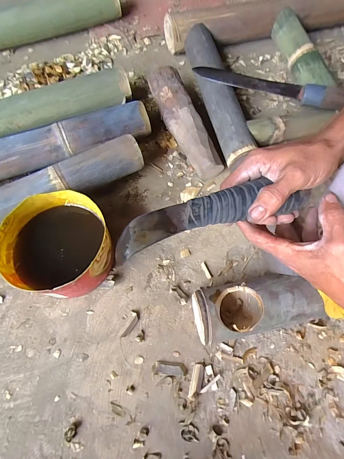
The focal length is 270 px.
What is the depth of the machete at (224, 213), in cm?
26.9
